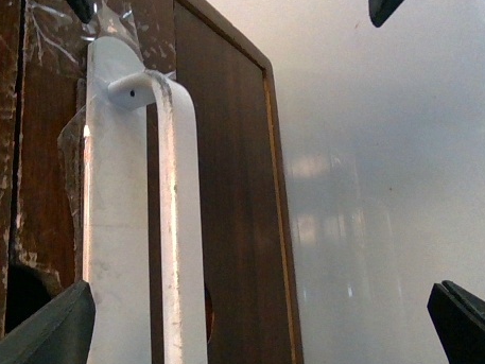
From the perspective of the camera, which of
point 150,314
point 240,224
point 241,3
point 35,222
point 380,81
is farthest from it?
point 241,3

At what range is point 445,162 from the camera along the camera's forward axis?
0.257 metres

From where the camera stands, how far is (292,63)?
0.326 meters

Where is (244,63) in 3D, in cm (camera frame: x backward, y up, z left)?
(-28.6, 7.8, -0.1)

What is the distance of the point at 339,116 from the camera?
0.980 ft

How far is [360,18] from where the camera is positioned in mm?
305

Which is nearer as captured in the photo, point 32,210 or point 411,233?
point 32,210

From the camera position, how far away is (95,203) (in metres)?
0.139

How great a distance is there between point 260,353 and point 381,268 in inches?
3.66

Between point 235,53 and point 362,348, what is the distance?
0.661 ft

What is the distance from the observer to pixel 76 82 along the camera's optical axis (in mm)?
147

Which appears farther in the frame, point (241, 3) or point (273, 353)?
point (241, 3)

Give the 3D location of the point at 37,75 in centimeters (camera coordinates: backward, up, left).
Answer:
(-13.4, 3.4, 6.6)

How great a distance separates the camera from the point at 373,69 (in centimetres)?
29.3

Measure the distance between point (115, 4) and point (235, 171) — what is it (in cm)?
10.8

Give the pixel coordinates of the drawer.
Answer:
(51, 132)

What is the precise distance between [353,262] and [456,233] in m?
0.062

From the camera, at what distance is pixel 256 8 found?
0.356 metres
